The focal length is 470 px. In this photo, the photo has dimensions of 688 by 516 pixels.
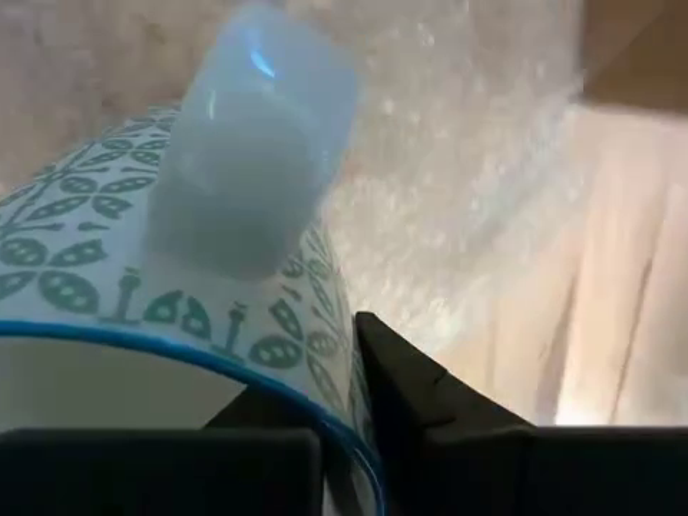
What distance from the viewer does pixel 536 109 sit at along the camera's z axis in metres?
0.188

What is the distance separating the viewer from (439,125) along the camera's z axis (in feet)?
0.572

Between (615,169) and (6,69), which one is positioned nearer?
(6,69)

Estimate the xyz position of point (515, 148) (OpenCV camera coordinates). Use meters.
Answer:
(0.068, -0.044, 0.192)

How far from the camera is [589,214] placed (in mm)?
223

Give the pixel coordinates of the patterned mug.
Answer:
(65,357)

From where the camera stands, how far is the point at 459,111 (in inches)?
6.89

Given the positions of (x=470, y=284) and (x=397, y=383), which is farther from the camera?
(x=470, y=284)

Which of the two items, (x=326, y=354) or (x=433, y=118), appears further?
(x=433, y=118)

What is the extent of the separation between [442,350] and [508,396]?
6.3cm

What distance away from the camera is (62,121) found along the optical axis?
127 millimetres

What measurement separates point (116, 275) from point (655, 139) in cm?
23.9

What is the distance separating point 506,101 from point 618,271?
0.407 feet

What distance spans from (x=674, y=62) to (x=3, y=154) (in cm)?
25.2

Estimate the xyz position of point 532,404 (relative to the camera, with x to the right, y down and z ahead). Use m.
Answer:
(0.106, 0.084, 0.272)

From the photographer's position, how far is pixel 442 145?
17.8 centimetres

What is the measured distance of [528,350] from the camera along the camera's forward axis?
24.9 cm

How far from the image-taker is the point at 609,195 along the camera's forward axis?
0.223 metres
